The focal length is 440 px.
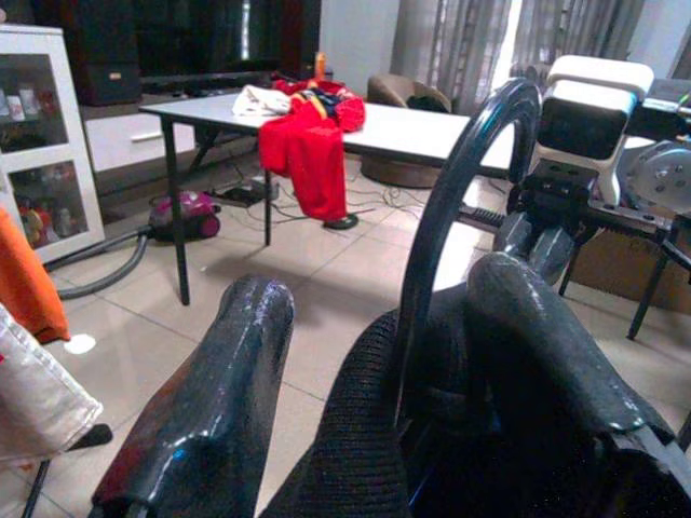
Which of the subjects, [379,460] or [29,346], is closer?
[379,460]

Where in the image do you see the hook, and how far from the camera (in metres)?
[454,194], 0.084 metres

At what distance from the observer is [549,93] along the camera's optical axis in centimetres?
23.9

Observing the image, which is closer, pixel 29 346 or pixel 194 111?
pixel 29 346

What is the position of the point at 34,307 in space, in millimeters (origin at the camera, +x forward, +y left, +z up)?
(617, 450, -70)

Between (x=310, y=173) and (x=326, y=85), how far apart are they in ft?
0.966

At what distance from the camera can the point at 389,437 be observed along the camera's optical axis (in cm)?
7.9

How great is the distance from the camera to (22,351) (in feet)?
1.843

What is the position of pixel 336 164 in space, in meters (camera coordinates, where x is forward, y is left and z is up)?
(1.053, 0.030, 0.226)

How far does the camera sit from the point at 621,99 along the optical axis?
0.223 m

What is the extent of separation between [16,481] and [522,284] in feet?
3.877

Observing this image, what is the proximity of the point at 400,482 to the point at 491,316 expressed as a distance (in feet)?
0.112

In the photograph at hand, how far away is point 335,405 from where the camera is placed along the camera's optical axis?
0.269 feet

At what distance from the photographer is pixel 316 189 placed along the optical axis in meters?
1.081

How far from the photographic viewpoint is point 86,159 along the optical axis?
4.910 ft

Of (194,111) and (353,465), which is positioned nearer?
(353,465)

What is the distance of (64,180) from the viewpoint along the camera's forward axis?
146.1cm

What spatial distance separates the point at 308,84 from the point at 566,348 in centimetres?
122.7
